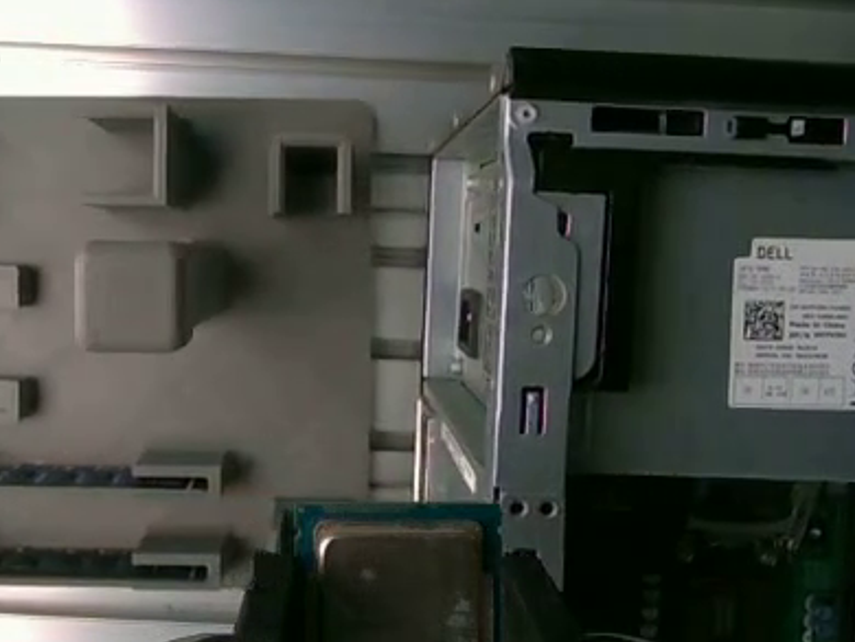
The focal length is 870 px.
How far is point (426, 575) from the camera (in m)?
0.152
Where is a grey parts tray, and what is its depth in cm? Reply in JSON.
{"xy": [115, 303], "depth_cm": 22.5}
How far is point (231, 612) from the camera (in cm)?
37.8
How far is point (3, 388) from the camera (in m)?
0.354
